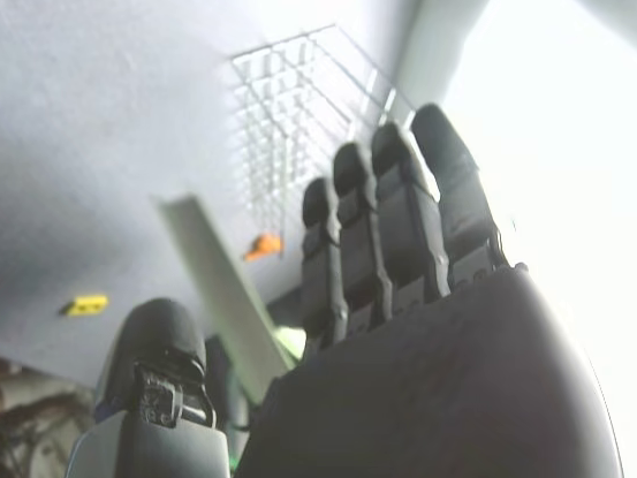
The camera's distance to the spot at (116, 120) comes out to 34.5cm.
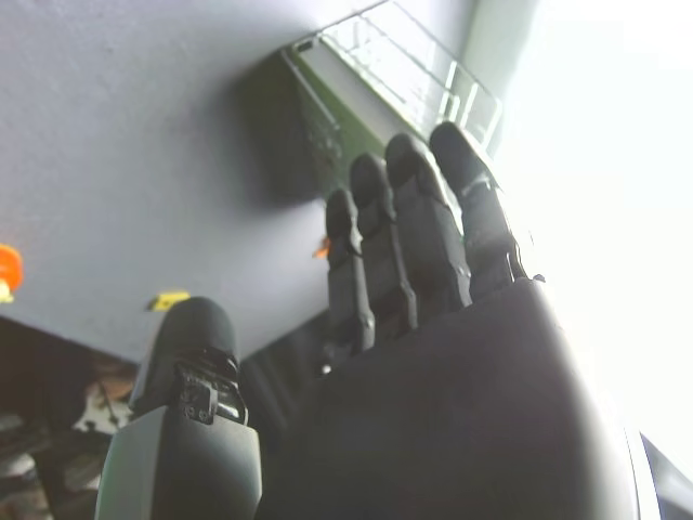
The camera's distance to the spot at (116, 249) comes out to 39.2cm.
